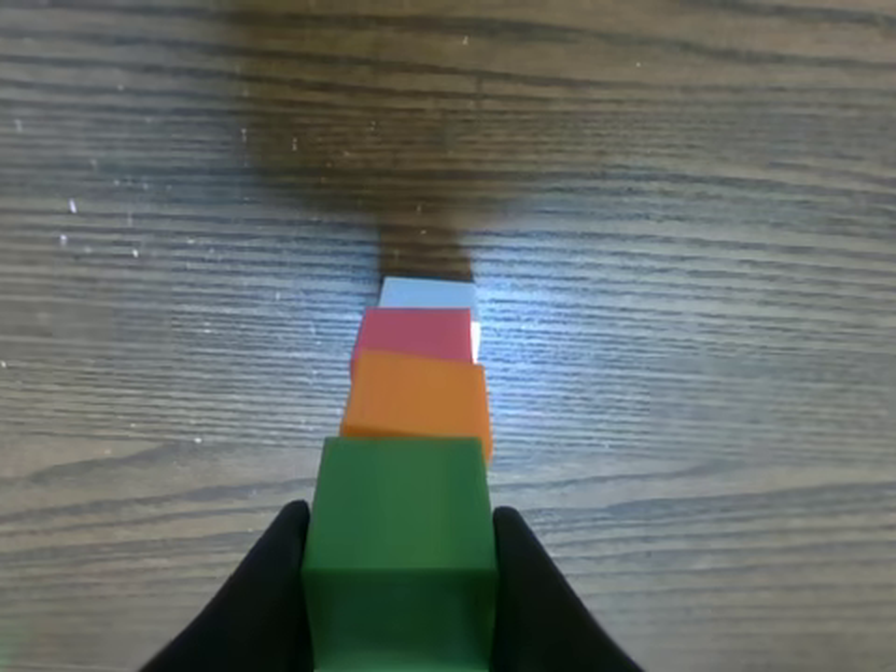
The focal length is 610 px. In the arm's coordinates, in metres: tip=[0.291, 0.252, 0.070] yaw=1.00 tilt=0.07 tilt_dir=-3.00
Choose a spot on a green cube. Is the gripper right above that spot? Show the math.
Green cube: at (400, 562)
Spot straight below the gripper: (410, 530)
Offset right in the image ~ 0.000 m
Offset up in the image ~ 0.012 m, after correcting for the viewing angle (in raw pixels, the point is below the landing spot)
Image right, in the arm's axes = (cos(yaw), sin(yaw)) = (cos(1.00), sin(1.00)) = (0.540, 0.841)
Image up, in the arm's axes = (-sin(yaw), cos(yaw)) = (-0.841, 0.540)
Move = offset right * image right + offset up * image up = 0.000 * (0.540, 0.841) + 0.012 * (-0.841, 0.540) = (-0.010, 0.006) m
New position = tip + move = (0.291, 0.252) + (-0.010, 0.006) = (0.281, 0.258) m
Length of the move = sqrt((-0.010)**2 + 0.006**2) = 0.012 m
Lined up (within 0.02 m)? 0.012 < 0.02, so yes
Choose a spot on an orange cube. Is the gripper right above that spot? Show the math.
Orange cube: at (417, 398)
Spot straight below the gripper: (410, 530)
Offset right in the image ~ 0.000 m
Offset up in the image ~ 0.012 m
Image right, in the arm's axes = (cos(yaw), sin(yaw)) = (cos(1.00), sin(1.00)) = (0.540, 0.841)
Image up, in the arm's axes = (-sin(yaw), cos(yaw)) = (-0.841, 0.540)
Move = offset right * image right + offset up * image up = 0.000 * (0.540, 0.841) + 0.012 * (-0.841, 0.540) = (-0.010, 0.006) m
New position = tip + move = (0.291, 0.252) + (-0.010, 0.006) = (0.281, 0.258) m
Length of the move = sqrt((-0.010)**2 + 0.006**2) = 0.012 m
Lined up (within 0.02 m)? 0.012 < 0.02, so yes
